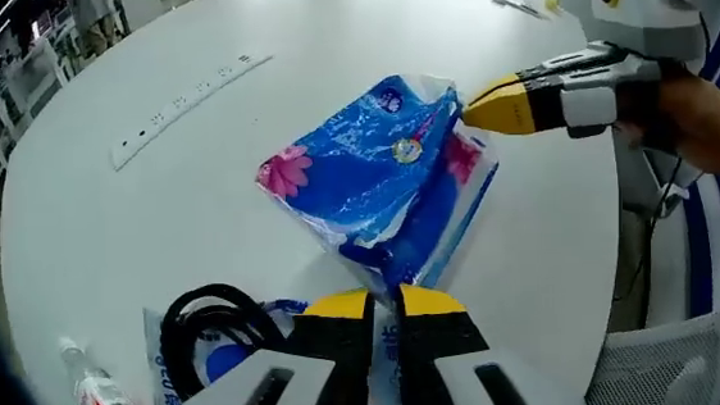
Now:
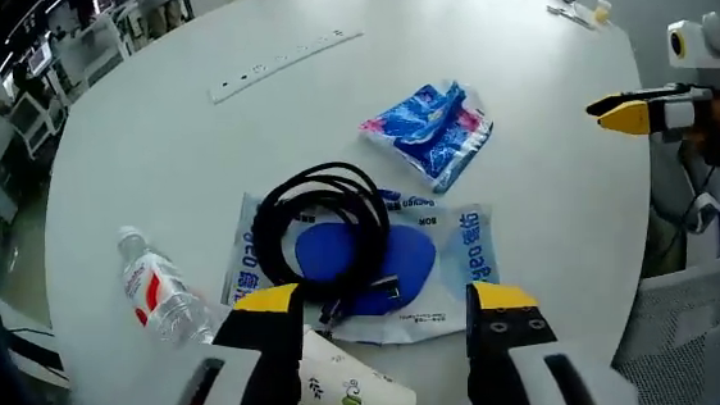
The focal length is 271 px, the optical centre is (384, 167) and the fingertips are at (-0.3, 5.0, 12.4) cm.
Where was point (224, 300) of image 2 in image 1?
out of view
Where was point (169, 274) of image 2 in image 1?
[110, 399]
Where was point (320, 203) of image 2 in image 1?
[218, 321]
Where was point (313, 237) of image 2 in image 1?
[219, 358]
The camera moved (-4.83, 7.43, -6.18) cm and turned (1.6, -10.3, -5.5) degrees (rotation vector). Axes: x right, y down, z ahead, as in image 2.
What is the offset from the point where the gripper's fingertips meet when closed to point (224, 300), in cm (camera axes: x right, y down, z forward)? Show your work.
In image 1: out of view, so can't triangulate
Estimated depth ≈ 16.1 cm
Right of the camera ≈ -12.2 cm
Down from the camera ≈ 10.2 cm
Offset = (right, down, depth) - fingertips = (-12.2, 10.2, 16.1) - (-0.3, 5.0, 12.4) = (-11.9, 5.2, 3.7) cm
Between the fingers? no
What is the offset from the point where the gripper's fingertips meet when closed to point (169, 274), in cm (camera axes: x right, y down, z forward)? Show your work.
In image 1: (110, 399)
Lens distortion: too large to triangulate
Estimated depth ≈ 14.5 cm
Right of the camera ≈ -16.5 cm
Down from the camera ≈ 8.3 cm
Offset = (right, down, depth) - fingertips = (-16.5, 8.3, 14.5) - (-0.3, 5.0, 12.4) = (-16.2, 3.3, 2.1) cm
Between the fingers? no
